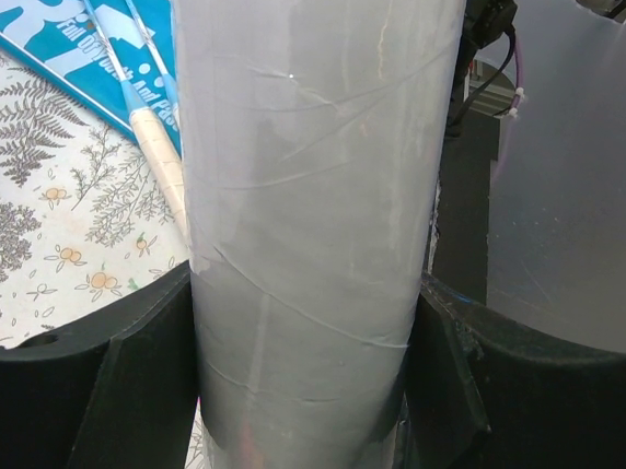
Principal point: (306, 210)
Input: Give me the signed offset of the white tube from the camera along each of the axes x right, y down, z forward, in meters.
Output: 0.002, -0.026, 0.069
